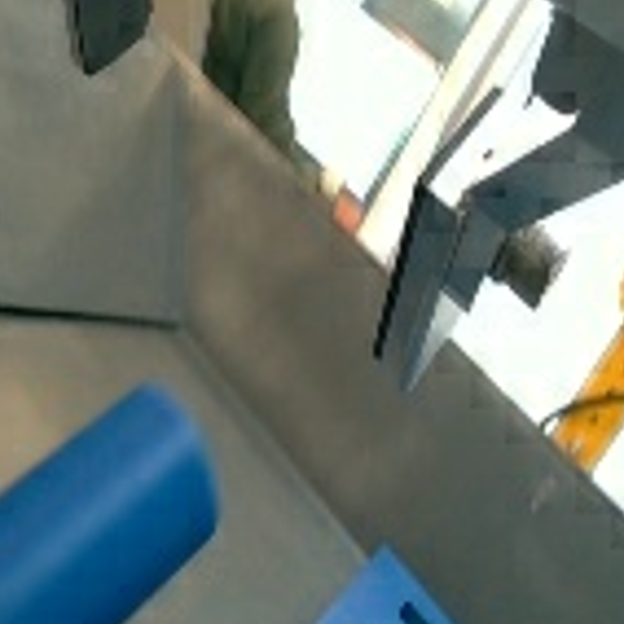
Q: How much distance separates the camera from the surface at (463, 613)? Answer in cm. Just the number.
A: 54.4
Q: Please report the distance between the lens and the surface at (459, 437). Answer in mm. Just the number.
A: 567
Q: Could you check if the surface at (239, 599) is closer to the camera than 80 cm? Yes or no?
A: Yes
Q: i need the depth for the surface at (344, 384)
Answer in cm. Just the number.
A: 59.0
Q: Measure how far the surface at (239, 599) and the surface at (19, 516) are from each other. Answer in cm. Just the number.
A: 26.0
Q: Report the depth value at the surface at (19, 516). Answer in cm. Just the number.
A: 15.6
